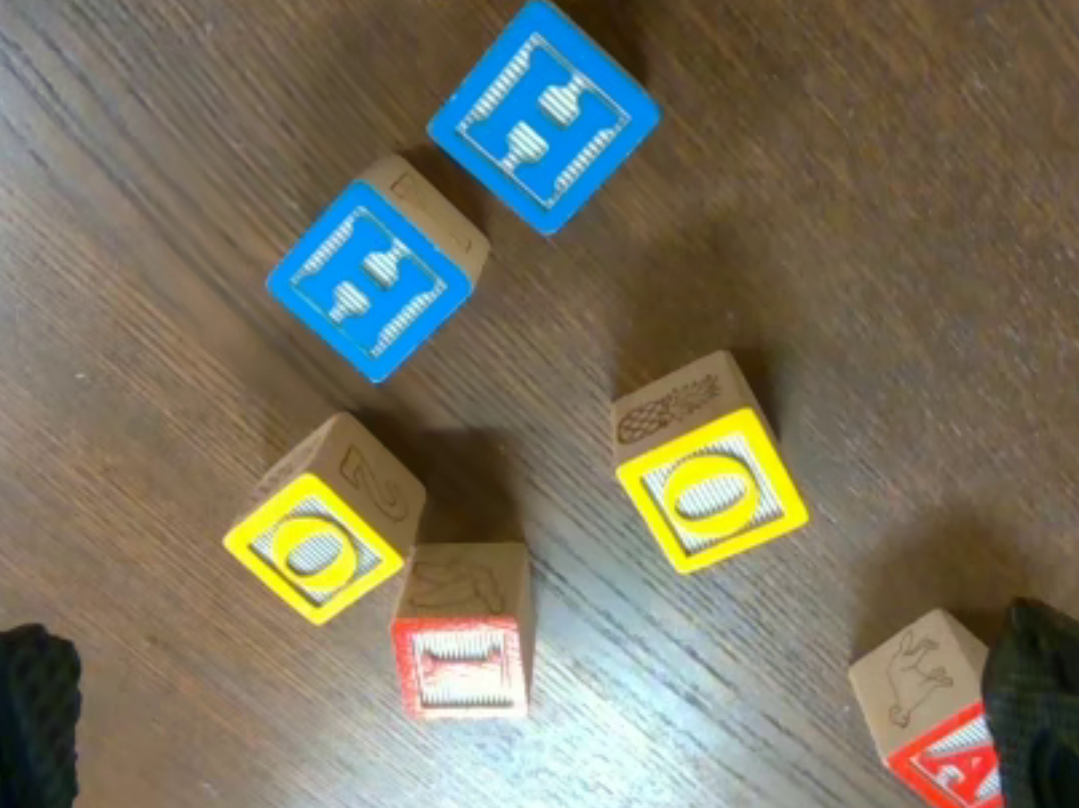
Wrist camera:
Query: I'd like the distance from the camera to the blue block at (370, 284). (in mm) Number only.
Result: 166
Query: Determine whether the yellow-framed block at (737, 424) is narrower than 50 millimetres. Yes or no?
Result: Yes.
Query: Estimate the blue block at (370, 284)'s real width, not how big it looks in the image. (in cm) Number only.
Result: 3.0
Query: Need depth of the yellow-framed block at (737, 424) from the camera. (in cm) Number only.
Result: 17.0
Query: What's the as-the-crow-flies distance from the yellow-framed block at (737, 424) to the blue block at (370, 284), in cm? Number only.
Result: 7.6
